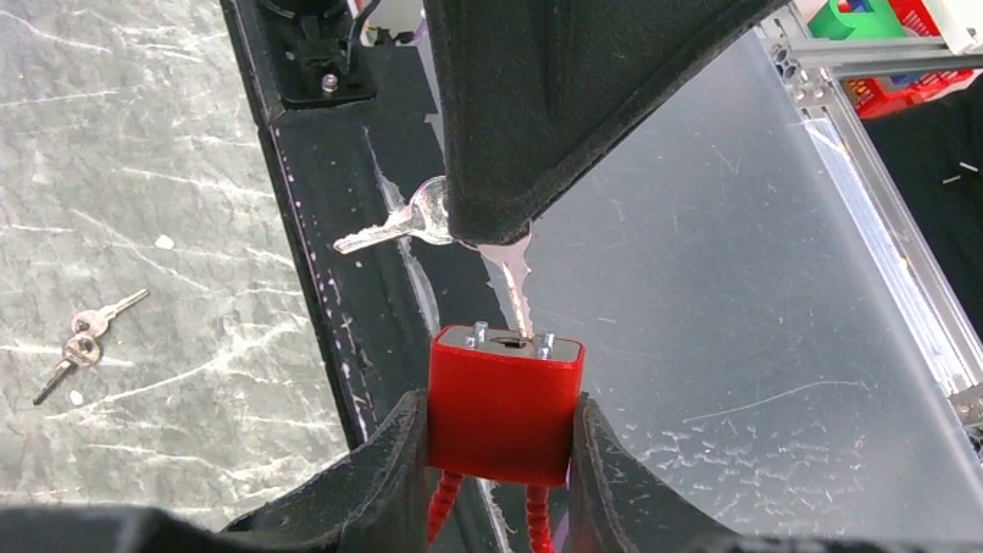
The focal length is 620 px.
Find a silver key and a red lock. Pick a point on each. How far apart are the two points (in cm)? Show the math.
Silver key: at (422, 219), depth ≈ 14.3 cm
Red lock: at (501, 376), depth ≈ 13.1 cm
Gap across the image ≈ 4.0 cm
Depth gap = 14.3 - 13.1 = 1.2 cm
Distance = √(gap across the image² + depth gap²) = √(4.0² + 1.2²) = 4.2 cm
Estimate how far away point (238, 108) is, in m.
0.438
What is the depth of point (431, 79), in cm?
49.5
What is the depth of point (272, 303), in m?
0.401
